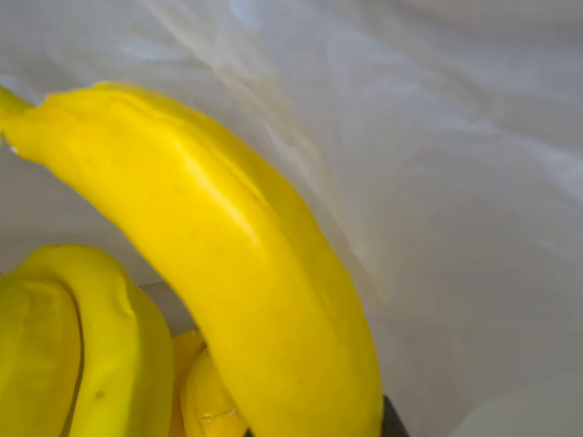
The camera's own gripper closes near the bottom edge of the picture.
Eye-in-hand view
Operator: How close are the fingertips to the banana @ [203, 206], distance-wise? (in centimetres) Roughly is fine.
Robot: ~7 centimetres
